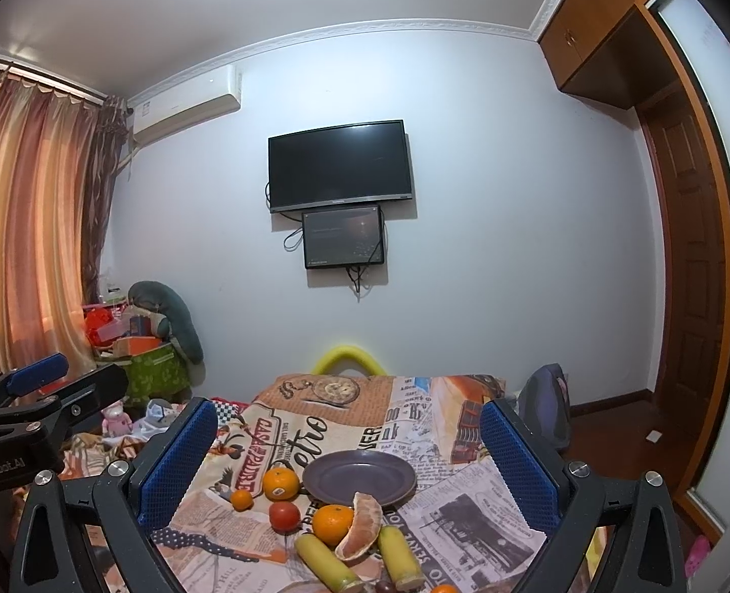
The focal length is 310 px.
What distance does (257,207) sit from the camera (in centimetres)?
162.0

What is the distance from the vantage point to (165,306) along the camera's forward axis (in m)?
1.530

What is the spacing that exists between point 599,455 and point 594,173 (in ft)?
5.262

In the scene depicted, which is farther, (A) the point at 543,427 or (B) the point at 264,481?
(A) the point at 543,427

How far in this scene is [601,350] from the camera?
1.503m

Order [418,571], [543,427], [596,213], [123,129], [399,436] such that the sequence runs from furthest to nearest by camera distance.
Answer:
[123,129]
[596,213]
[543,427]
[399,436]
[418,571]

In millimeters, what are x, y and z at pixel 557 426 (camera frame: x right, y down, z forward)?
(969, 626, 1241)

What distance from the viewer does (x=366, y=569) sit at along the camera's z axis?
27.9 cm

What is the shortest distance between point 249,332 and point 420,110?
1.572 m

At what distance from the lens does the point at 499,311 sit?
154.4 cm

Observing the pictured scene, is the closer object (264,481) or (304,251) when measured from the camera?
(264,481)

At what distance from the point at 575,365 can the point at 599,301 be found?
409 mm

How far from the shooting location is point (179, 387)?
158.5cm

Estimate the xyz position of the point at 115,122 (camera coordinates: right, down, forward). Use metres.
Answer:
(-1.785, -1.325, 1.460)

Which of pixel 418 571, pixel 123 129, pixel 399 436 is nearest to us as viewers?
pixel 418 571

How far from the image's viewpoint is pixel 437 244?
1549 millimetres

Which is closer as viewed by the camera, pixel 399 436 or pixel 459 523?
pixel 459 523

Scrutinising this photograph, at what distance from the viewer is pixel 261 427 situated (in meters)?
0.658

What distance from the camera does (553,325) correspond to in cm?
152.3

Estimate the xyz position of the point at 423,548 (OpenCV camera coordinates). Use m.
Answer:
(0.086, 0.336, 0.315)

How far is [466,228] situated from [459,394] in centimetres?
102.5

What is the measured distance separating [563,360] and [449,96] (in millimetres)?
1633

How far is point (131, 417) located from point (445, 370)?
1.731 metres
